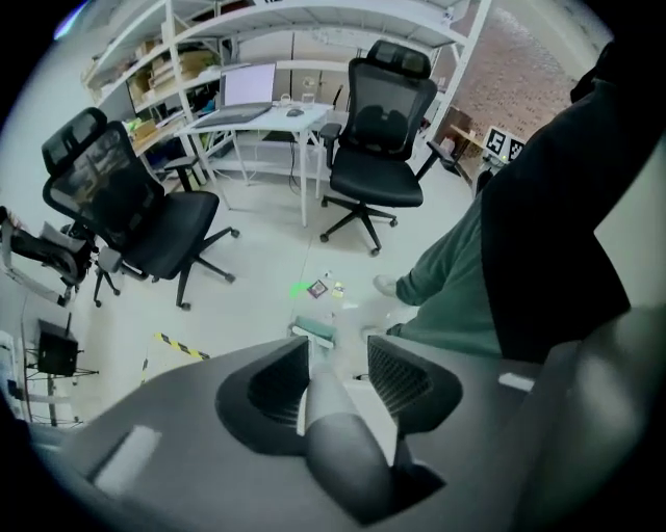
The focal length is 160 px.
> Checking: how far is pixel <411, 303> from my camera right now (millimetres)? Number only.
771
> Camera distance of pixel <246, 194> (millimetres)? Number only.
1271
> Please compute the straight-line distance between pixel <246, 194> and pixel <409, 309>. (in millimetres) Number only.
1657
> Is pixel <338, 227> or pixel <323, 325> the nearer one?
pixel <323, 325>
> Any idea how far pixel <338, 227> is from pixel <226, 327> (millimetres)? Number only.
979
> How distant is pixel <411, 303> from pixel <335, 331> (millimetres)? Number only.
455
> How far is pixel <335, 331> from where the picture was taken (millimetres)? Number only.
872
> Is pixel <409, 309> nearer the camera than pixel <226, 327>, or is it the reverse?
pixel <226, 327>
